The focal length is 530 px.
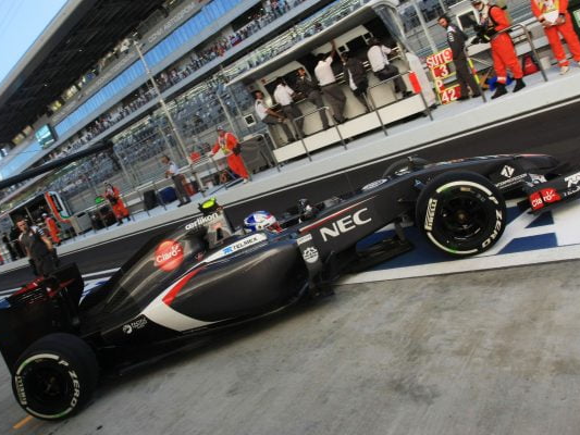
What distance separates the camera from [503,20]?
8683mm

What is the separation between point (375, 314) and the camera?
13.9ft

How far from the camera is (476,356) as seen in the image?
3.09 m

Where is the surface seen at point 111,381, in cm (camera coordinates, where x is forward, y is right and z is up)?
(523, -174, -160)

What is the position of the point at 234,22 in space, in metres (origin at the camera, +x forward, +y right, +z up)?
(50.71, -5.27, 18.57)

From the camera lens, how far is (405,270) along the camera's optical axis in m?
4.86

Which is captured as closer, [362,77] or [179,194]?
[362,77]

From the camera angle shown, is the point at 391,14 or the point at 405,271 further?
the point at 391,14

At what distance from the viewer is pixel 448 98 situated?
12166mm

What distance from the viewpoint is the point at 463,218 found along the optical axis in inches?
174

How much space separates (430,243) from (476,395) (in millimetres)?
1884

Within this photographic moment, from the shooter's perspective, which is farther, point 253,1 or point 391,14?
point 253,1

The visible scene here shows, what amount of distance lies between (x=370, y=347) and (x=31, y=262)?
9.62m

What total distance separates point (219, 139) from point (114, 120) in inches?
2012

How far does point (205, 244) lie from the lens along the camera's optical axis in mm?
5193

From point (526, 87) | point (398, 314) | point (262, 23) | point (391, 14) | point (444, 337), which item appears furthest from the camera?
point (262, 23)

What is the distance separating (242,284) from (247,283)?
48 mm

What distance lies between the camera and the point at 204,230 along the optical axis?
5193 millimetres

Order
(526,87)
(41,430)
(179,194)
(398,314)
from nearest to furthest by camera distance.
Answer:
1. (398,314)
2. (41,430)
3. (526,87)
4. (179,194)

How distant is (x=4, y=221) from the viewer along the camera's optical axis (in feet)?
102

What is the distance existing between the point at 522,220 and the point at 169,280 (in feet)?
10.7

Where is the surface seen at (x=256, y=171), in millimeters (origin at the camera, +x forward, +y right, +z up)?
(16664, -1054, 1446)

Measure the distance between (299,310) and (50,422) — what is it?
2.42 m
